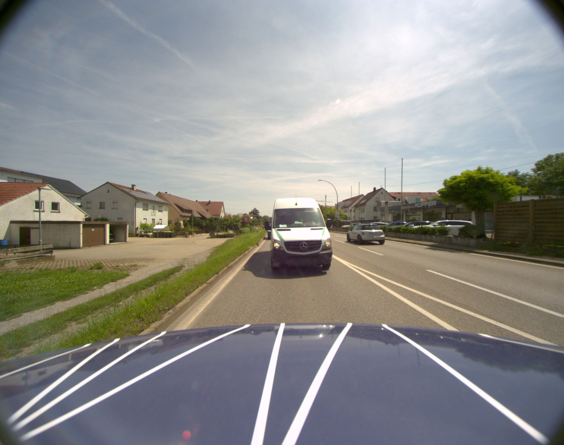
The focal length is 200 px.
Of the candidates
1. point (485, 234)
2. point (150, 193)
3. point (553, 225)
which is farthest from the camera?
point (150, 193)

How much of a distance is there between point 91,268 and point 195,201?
66114mm

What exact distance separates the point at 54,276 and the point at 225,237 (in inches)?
947

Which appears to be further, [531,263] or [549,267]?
[531,263]

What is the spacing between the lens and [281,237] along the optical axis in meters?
6.14

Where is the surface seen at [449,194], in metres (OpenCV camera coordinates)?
(9.30, -1.68, 11.08)

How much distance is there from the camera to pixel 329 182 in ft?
121

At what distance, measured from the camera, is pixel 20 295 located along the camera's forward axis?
572 cm

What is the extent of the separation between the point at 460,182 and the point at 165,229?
131 ft

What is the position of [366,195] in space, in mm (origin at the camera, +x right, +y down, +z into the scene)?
(27794, -9715, 65624)

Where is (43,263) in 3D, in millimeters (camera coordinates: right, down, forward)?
(-13450, 2164, 11107)

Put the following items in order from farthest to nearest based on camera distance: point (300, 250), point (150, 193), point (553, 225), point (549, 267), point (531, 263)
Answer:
point (150, 193) → point (553, 225) → point (531, 263) → point (549, 267) → point (300, 250)

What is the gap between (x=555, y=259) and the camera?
6.96m

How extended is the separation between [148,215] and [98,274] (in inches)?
1344

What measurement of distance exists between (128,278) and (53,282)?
6.76ft

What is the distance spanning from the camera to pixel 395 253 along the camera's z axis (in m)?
10.0

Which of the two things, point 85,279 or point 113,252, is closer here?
point 85,279

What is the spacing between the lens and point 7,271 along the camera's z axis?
9347 millimetres

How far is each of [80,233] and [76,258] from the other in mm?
7001

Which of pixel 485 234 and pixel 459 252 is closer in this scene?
pixel 459 252

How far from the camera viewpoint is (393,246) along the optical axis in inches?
502

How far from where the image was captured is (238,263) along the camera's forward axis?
7.77m

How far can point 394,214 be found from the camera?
38549 mm
